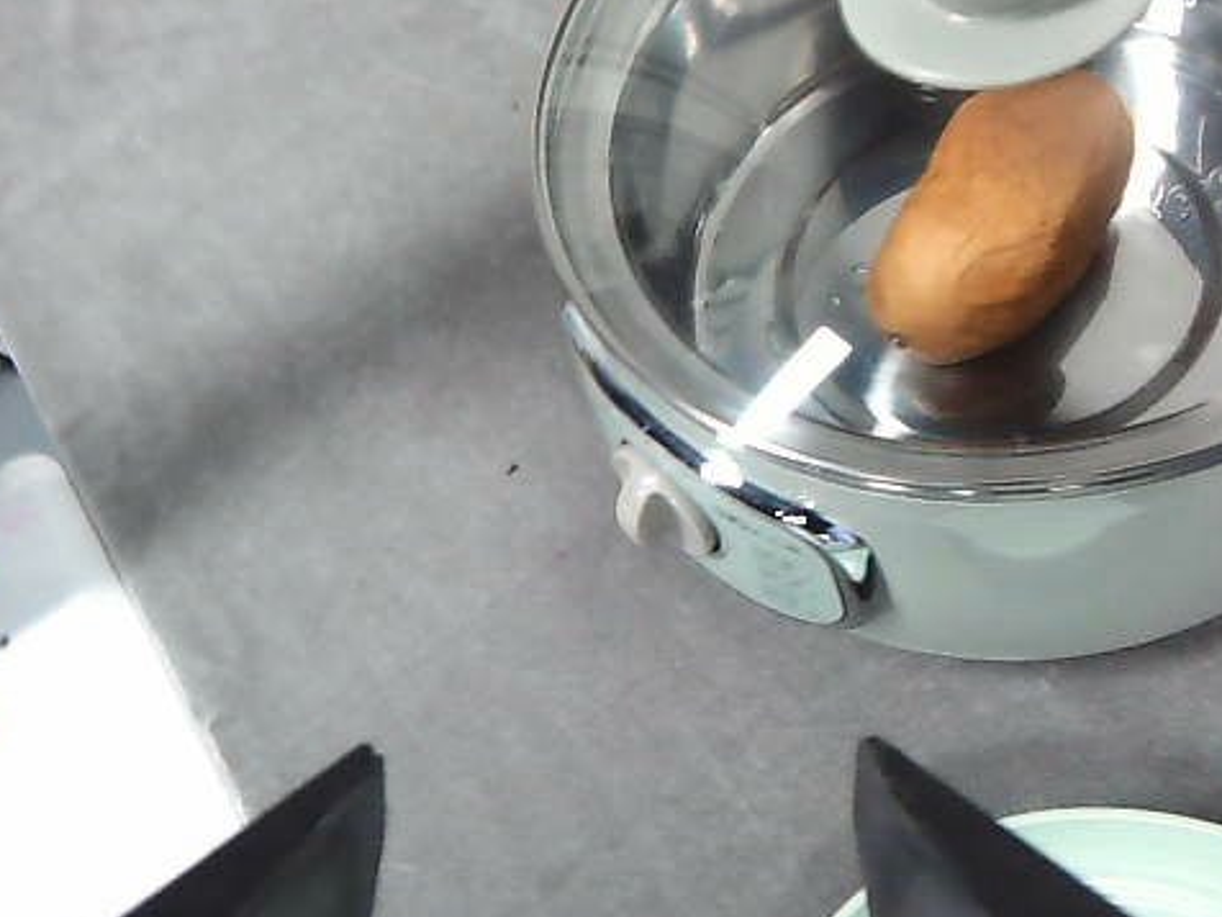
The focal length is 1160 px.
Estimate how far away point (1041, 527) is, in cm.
25.8
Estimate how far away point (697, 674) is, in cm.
39.1
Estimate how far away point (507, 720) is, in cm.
40.4
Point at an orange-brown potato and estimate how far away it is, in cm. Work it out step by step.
Pixel: (994, 235)
Edge pixels: (927, 172), (1089, 260)
Size in the image = √((1089 − 927)² + (260 − 172)²) = 184 px
Physical size ≈ 5.3 cm
Distance from the camera = focal length × physical size / size in the image = 1160 × 5.3 / 184 = 33.4 cm
